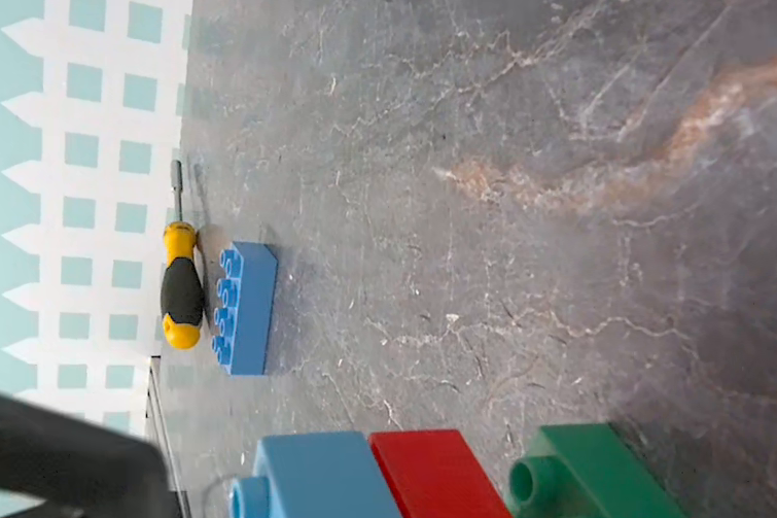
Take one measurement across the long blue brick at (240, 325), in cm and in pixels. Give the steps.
Actual span ≈ 7.0 cm
Edge pixels: (235, 375), (251, 242)
Span in the image = √((251 - 235)² + (375 - 242)²) = 134 px
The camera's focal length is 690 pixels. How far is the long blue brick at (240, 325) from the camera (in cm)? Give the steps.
Distance = focal length · actual span / span in the image = 690 · 7.0 / 134 = 36.0 cm
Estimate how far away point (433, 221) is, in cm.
22.5
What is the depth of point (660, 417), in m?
0.141
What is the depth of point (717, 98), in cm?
13.0
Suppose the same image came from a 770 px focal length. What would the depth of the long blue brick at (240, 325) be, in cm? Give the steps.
Distance = focal length · actual span / span in the image = 770 · 7.0 / 134 = 40.2 cm
